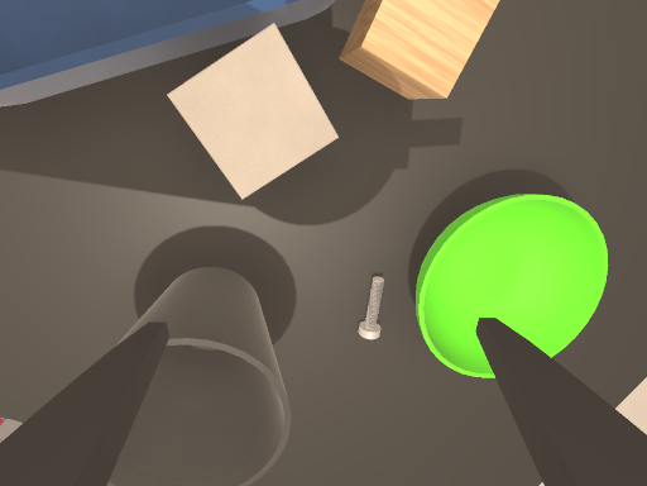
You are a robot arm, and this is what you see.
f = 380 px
(1) Is the surface at (57, 96) more than 14 inches from where the picture was taken? (yes/no)
Solution: No.
(2) Report the depth value at the block at (254, 112). In inches, please. Use a full sentence.
Solution: The camera is separated from the block at (254, 112) by 6.6 inches.
(3) Guess how far the bowl at (511, 277) is from the lens. In inches, please. Use a full sentence.
Solution: Seen from the camera, the bowl at (511, 277) lies at a depth of 11.0 inches.
(4) If you stretched a string from the block at (254, 112) straight to the bolt at (369, 323), how long would it be in inches? Use a full sentence.
Solution: A straight line from the block at (254, 112) to the bolt at (369, 323) would be 6.4 inches long.
(5) Estimate the distance that separates the cup at (207, 390) and the bowl at (511, 277). In inches, please. Use a full sentence.
Solution: The direct distance between the cup at (207, 390) and the bowl at (511, 277) works out to 8.7 inches.
